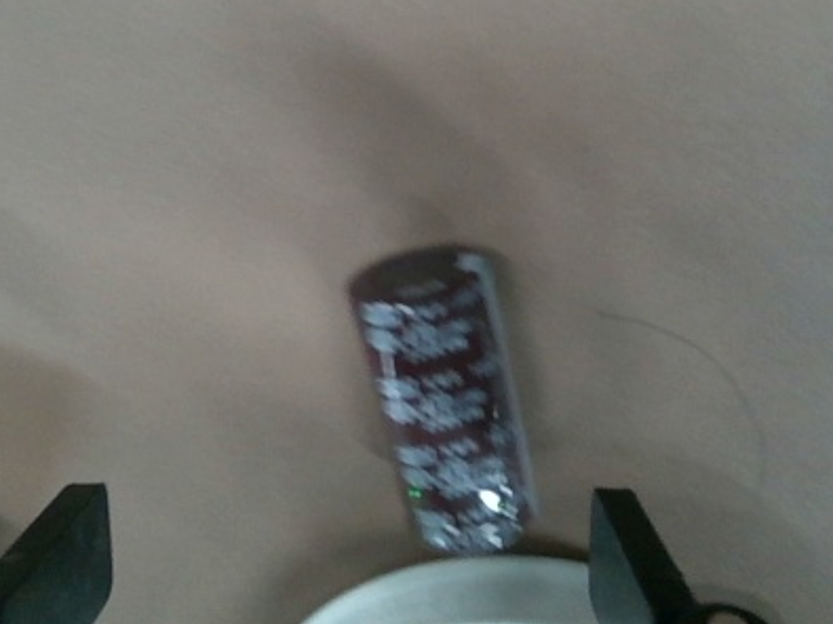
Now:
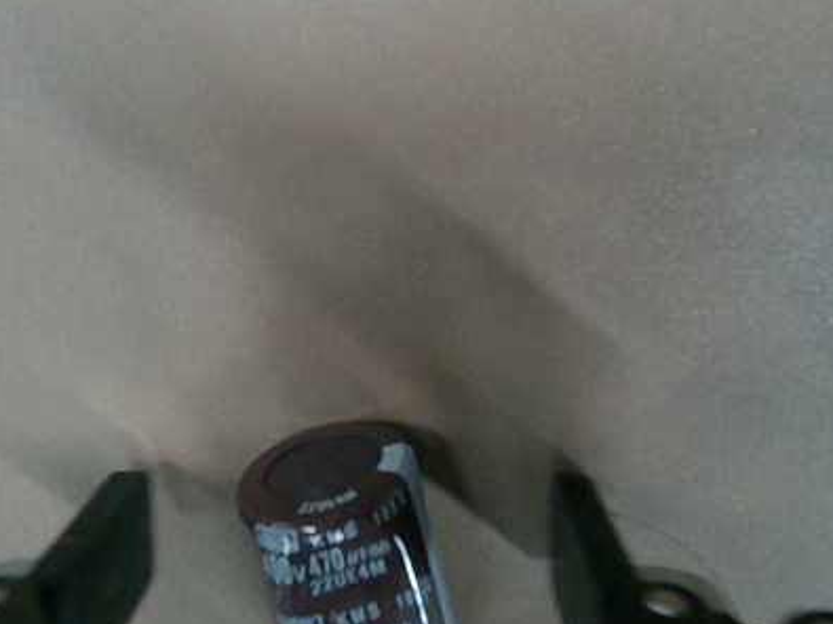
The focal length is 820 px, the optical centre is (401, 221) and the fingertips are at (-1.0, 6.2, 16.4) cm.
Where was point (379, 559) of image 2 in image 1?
[461, 335]
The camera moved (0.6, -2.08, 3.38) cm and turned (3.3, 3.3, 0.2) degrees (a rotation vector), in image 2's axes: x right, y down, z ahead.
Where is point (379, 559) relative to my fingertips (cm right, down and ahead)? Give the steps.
Same point in image 1: (461, 335)
Lens distortion: small
With the camera's turn undone = (461, 335) rotated by (-3.3, -3.3, -0.2) degrees = (414, 383)
Shift in y = 383 - 559 = -176 px
Pixels from centre = 383 - 221 = 162 px
Depth = (focal length * move down - pixels from centre * move ahead) / shift = (820 * (-2.08) - 162 * 3.38) / (-176) = (-1705.6 - 547.56) / (-176) = -2253.16 / (-176) = 12.8 cm
Right of the camera = (x - centre x) * depth / focal length = (379 - 401) * 12.8 / 820 = -0.3 cm
Down from the camera = (y - centre y) * depth / focal length = (559 - 221) * 12.8 / 820 = 5.3 cm
From the fingertips = (right, down, depth) - fingertips = (-0.3, 5.3, 12.8) - (-1.0, 6.2, 16.4) = (0.7, -0.9, -3.6) cm
Would closing now pinch that exact spot? maybe
